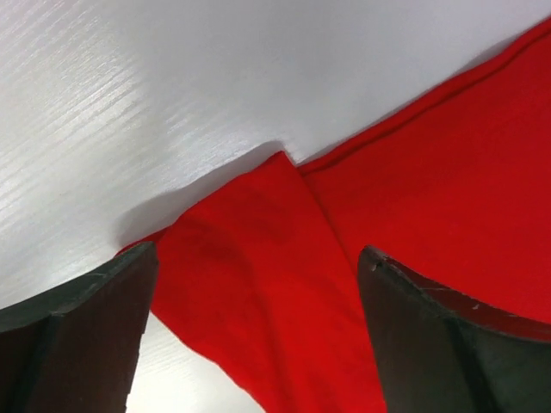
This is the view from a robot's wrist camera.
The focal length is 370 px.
**Question:** Range to the spot at pixel 539,263?
(a) 46cm (b) 23cm (c) 92cm
**Answer:** b

**Question:** What depth would a depth sensor at the camera report for the spot at pixel 394,224?
(a) 20cm (b) 86cm (c) 53cm (d) 33cm
**Answer:** a

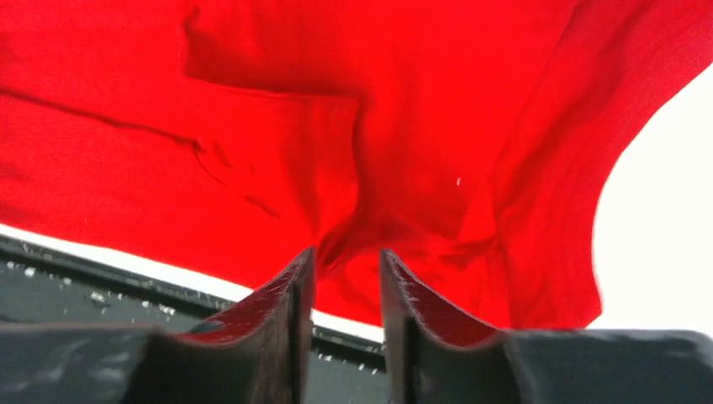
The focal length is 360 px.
**Question:** Range to the spot at pixel 184,327?
(a) 50cm (b) 86cm (c) 29cm (d) 17cm
**Answer:** c

**Question:** What depth would a depth sensor at the camera report for the spot at pixel 150,313?
(a) 89cm (b) 29cm (c) 42cm (d) 61cm
**Answer:** b

